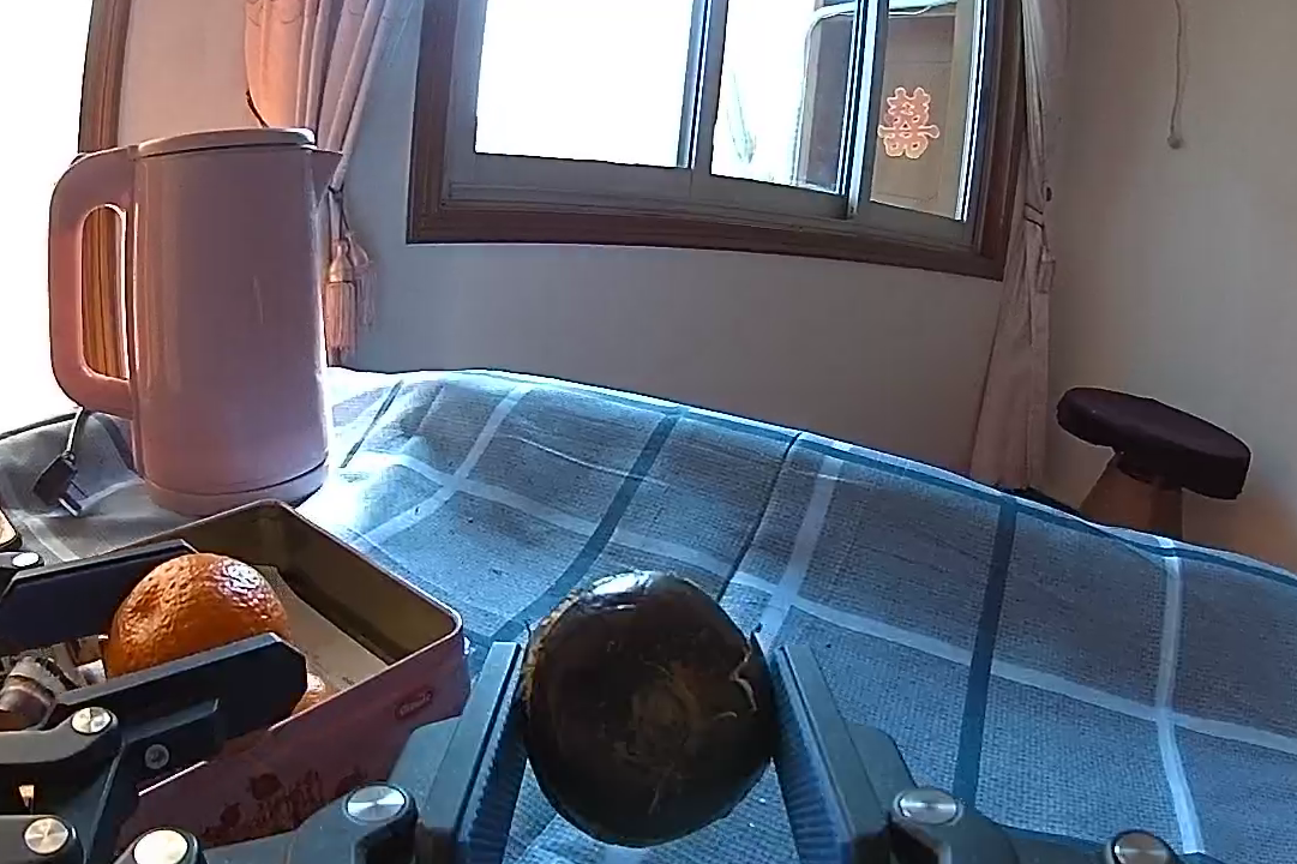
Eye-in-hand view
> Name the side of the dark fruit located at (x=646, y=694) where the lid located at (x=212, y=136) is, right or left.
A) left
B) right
A
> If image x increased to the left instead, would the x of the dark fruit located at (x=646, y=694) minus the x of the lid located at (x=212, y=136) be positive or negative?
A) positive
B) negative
B
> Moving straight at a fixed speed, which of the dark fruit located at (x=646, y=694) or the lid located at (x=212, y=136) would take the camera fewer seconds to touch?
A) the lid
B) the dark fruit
B
